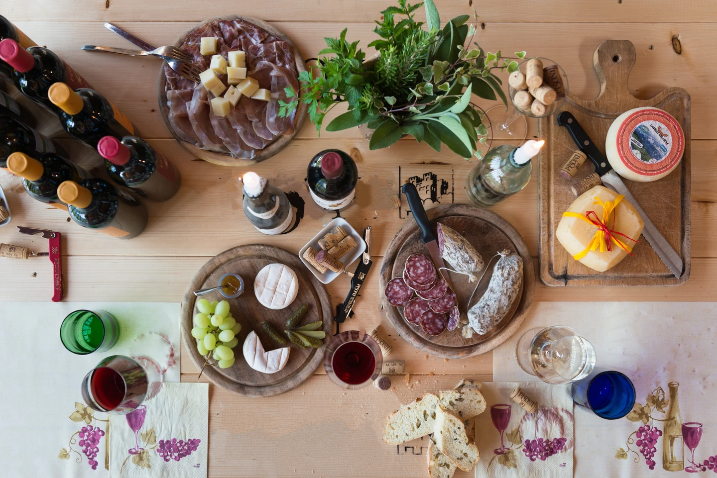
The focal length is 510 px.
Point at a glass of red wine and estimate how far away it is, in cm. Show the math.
Position in the image: (121, 384)
Edge pixels: (82, 395), (161, 373)
Size in the image = √((161 − 82)² + (395 − 373)²) = 82 px
Real size ≈ 13.1 cm
Distance = focal length × real size / size in the image = 510 × 13.1 / 82 = 81.5 cm
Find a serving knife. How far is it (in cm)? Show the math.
Position in the image: (622, 190)
Edge pixels: (561, 112), (680, 274)
Size in the image = √((680 − 561)² + (274 − 112)²) = 201 px
Real size ≈ 34.5 cm
Distance = focal length × real size / size in the image = 510 × 34.5 / 201 = 87.5 cm
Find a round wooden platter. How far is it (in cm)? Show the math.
Position in the image: (254, 319)
Edge pixels: (239, 245), (278, 393)
Size in the image = √((278 − 239)² + (393 − 245)²) = 153 px
Real size ≈ 26.4 cm
Distance = focal length × real size / size in the image = 510 × 26.4 / 153 = 88.0 cm
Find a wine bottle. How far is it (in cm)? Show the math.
Position in the image: (103, 208)
Edge pixels: (58, 188), (146, 226)
Size in the image = √((146 − 58)² + (226 − 188)²) = 96 px
Real size ≈ 14.8 cm
Distance = focal length × real size / size in the image = 510 × 14.8 / 96 = 78.6 cm
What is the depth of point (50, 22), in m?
0.89
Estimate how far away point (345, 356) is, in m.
0.86
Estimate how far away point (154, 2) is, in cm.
89.8
